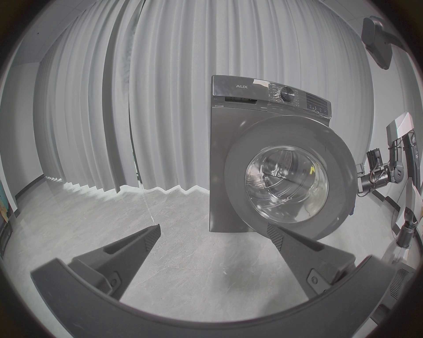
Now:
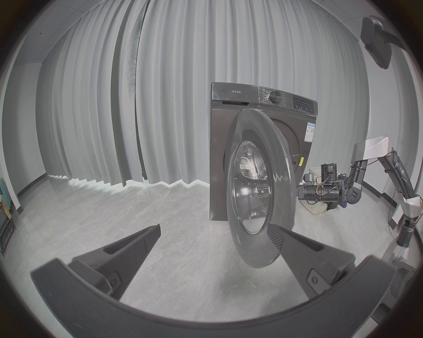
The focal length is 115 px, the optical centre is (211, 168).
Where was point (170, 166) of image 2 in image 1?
[167, 170]
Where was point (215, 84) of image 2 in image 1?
[216, 77]
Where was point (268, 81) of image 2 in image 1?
[274, 78]
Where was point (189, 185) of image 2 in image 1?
[187, 191]
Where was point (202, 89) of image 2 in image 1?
[201, 86]
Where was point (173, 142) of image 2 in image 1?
[169, 144]
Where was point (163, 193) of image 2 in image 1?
[159, 200]
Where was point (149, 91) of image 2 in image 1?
[143, 89]
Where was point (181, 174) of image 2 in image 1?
[178, 179]
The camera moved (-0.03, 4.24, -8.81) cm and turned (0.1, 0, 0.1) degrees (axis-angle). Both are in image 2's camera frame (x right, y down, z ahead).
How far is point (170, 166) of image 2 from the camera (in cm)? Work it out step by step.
Same point in image 1: (167, 170)
Lens distortion: small
Corrected for the turn = (167, 170) rotated by (-0.1, 0, -0.1) degrees = (167, 170)
Parallax in y = 170 - 166 = 4 px, too small to triangulate
Depth ≈ 111.4 cm
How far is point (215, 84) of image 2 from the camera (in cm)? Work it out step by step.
Same point in image 1: (216, 77)
Lens distortion: too large to triangulate
Depth ≈ 43.3 cm
